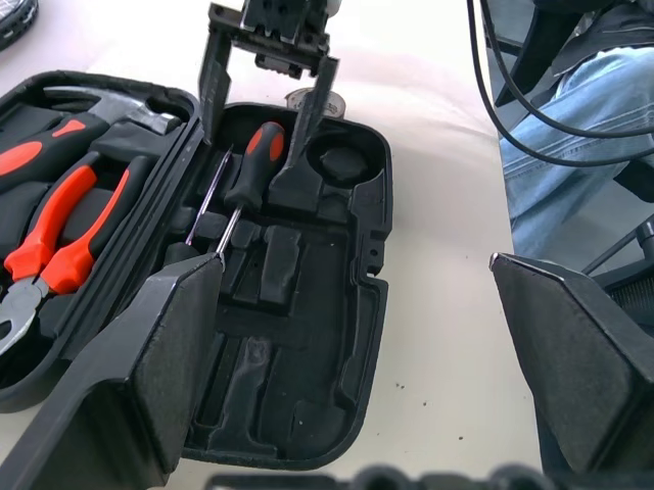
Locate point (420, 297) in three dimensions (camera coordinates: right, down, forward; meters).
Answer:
(0.060, 0.033, 0.260)

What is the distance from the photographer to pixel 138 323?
0.07 meters

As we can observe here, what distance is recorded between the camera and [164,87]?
0.31m

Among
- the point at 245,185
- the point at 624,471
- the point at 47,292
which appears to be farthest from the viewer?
the point at 245,185

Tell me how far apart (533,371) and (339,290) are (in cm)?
16.6

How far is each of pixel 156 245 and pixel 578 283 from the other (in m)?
0.22

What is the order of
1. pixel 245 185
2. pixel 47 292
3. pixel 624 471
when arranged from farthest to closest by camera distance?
pixel 245 185
pixel 47 292
pixel 624 471

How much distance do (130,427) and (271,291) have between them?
16.4 centimetres

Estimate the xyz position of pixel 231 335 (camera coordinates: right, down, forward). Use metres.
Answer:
(-0.051, 0.048, 0.218)

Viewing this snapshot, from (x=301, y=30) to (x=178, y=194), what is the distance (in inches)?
4.94

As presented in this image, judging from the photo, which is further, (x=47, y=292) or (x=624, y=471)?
(x=47, y=292)

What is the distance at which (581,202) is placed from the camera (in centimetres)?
85.0

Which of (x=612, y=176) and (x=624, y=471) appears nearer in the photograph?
(x=624, y=471)

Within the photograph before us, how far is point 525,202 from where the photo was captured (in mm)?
870

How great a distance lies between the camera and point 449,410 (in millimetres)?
219

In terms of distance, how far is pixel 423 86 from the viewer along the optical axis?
40.6 centimetres

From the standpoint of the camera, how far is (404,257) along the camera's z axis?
277 mm

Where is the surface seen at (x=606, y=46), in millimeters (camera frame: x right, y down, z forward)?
(648, -465, 925)

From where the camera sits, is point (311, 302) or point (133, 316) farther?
point (311, 302)

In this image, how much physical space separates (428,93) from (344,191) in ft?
0.61

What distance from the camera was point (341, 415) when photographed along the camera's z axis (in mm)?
193

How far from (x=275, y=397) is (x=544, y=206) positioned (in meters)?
0.84

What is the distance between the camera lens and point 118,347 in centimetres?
6.2
